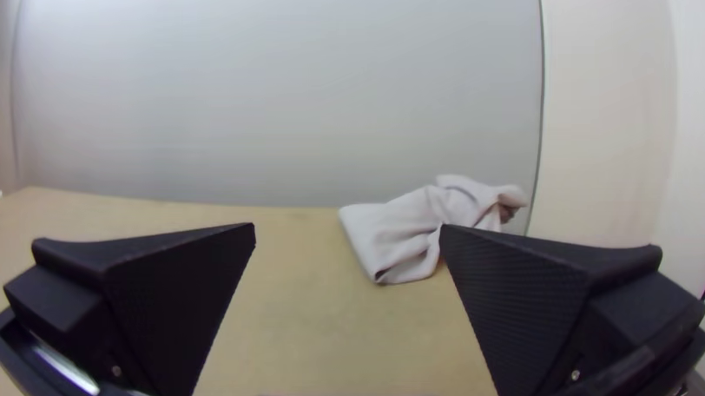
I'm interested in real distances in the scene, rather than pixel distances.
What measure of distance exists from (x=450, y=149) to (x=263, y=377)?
619 millimetres

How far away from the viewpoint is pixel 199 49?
0.569m

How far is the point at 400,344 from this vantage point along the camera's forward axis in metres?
0.249

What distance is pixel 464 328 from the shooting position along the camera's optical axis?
0.857ft

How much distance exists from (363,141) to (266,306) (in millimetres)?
454

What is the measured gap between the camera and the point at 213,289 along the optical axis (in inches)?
3.04

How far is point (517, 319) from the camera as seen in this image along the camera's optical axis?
6.3 cm

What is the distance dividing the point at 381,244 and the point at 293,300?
130 mm

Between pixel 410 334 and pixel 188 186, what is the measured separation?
0.633 m

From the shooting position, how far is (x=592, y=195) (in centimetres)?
73.1

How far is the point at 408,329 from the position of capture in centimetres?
26.8

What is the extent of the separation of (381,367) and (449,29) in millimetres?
675

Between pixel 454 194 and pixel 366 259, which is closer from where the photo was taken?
pixel 366 259

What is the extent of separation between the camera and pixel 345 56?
0.599m

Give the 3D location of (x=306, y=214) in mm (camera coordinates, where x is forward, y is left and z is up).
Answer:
(547, 85, -30)

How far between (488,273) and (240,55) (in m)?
0.676

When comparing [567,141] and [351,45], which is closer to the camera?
[351,45]

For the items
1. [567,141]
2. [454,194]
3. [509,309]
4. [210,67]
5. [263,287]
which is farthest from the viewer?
[567,141]

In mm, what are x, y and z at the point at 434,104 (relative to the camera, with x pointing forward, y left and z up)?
(643, -190, 211)

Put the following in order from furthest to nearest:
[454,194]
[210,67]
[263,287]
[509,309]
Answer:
[210,67], [454,194], [263,287], [509,309]

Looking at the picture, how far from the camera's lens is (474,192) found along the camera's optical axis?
0.420 m

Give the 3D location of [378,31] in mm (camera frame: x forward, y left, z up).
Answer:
(585, -58, 365)
